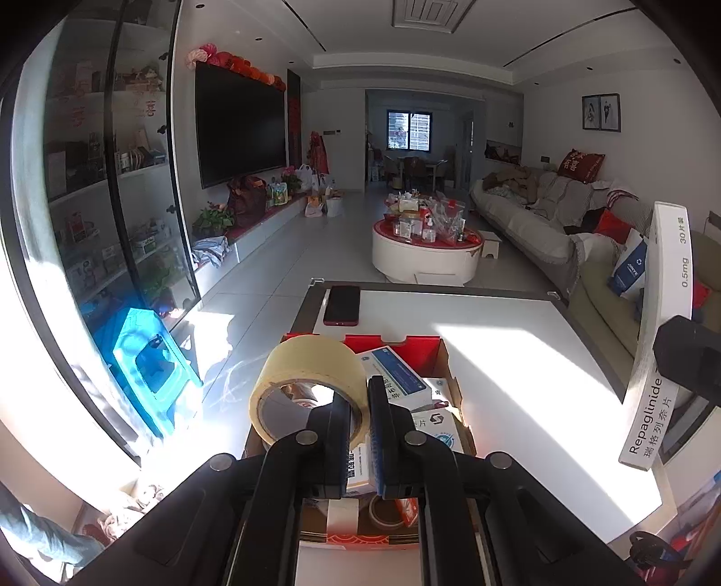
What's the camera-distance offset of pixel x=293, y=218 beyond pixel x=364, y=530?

Looks like 2800 millimetres.

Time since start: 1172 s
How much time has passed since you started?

1172 seconds have passed since the start.

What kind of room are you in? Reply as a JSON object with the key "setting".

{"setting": "living room"}

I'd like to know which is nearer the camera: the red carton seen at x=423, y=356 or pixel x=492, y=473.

It looks like pixel x=492, y=473 is nearer.

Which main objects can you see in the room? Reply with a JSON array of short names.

["roll of tape", "medicine boxes", "red box", "phone", "white table", "round coffee table", "television", "sofa", "cushions", "blue plastic stool", "glass cabinet", "framed picture"]

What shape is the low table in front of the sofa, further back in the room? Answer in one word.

Round

